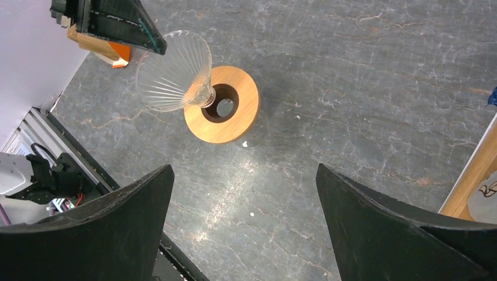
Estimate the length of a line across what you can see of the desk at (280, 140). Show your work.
Actual span ≈ 83.8 cm
Endpoints: (78, 140), (479, 140)
Span in the image = 479 - 78 = 401 px
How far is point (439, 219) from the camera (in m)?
0.072
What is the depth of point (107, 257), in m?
0.080
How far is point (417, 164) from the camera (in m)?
0.408
